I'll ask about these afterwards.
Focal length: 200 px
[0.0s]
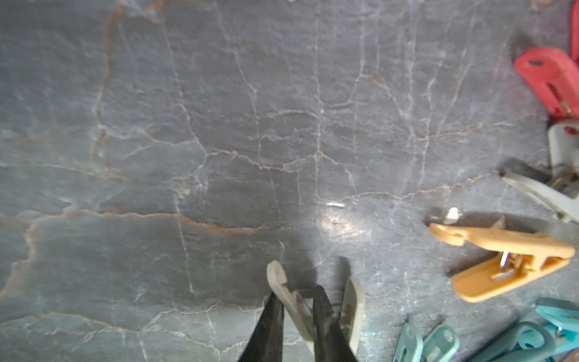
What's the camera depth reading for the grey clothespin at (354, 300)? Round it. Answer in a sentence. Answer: From the lens, the grey clothespin at (354, 300) is about 9 centimetres away.
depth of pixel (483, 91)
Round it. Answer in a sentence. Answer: Looking through the camera, pixel (483, 91) is about 8 centimetres away.
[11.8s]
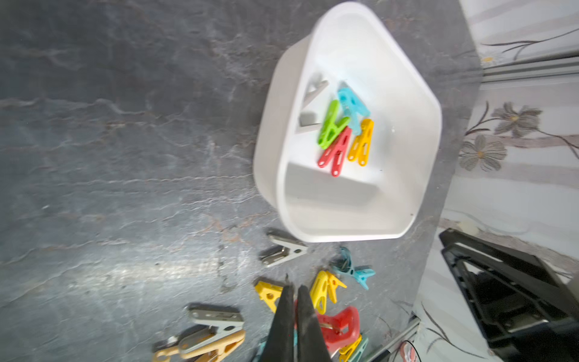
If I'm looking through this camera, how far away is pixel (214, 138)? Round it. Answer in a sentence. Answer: From the lens, pixel (214, 138) is about 16 centimetres away.
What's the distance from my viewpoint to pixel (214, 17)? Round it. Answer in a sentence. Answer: The camera sees pixel (214, 17) at a depth of 14 centimetres.
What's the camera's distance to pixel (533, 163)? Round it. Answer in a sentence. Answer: The camera depth at pixel (533, 163) is 51 centimetres.
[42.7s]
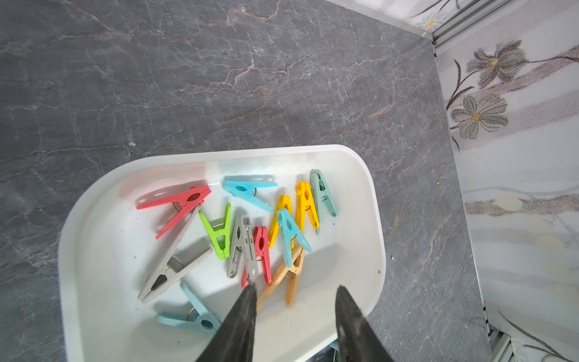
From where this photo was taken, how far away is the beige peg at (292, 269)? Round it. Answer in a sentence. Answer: The estimated depth of the beige peg at (292, 269) from the camera is 22 centimetres.
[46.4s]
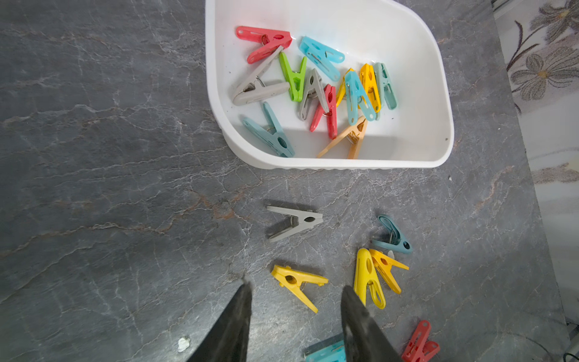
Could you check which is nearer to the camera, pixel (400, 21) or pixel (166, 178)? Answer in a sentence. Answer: For pixel (400, 21) versus pixel (166, 178), closer to the camera is pixel (166, 178).
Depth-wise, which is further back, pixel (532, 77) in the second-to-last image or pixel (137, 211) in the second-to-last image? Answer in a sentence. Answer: Of pixel (532, 77) in the second-to-last image and pixel (137, 211) in the second-to-last image, the one farther from the camera is pixel (532, 77) in the second-to-last image.
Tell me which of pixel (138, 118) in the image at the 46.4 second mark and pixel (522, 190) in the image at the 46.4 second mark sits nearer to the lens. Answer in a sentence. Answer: Of pixel (522, 190) in the image at the 46.4 second mark and pixel (138, 118) in the image at the 46.4 second mark, the one nearer the lens is pixel (138, 118) in the image at the 46.4 second mark.
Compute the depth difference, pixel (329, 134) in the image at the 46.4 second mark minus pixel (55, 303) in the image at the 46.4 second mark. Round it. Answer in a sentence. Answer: Along the viewing axis, pixel (329, 134) in the image at the 46.4 second mark lies beyond pixel (55, 303) in the image at the 46.4 second mark by 10 centimetres.
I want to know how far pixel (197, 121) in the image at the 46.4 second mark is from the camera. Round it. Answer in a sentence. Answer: Looking through the camera, pixel (197, 121) in the image at the 46.4 second mark is about 18 centimetres away.
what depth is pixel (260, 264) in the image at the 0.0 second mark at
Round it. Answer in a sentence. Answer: Pixel (260, 264) in the image at the 0.0 second mark lies at roughly 8 centimetres from the camera.
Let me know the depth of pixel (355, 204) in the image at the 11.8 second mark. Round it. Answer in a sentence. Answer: The distance between the camera and pixel (355, 204) in the image at the 11.8 second mark comes out to 29 centimetres.
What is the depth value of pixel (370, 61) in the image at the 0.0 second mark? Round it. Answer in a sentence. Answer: Judging by eye, pixel (370, 61) in the image at the 0.0 second mark is 7 centimetres from the camera.
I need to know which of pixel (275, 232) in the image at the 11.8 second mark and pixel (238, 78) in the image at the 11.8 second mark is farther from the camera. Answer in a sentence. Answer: Between pixel (238, 78) in the image at the 11.8 second mark and pixel (275, 232) in the image at the 11.8 second mark, the one that lies farther from the camera is pixel (275, 232) in the image at the 11.8 second mark.
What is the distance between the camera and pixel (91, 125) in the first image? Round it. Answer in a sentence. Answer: Pixel (91, 125) in the first image has a depth from the camera of 6 centimetres.
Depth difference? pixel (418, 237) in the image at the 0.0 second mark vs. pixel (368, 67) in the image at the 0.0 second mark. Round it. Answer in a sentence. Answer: Depth-wise, pixel (418, 237) in the image at the 0.0 second mark exceeds pixel (368, 67) in the image at the 0.0 second mark by 3 centimetres.
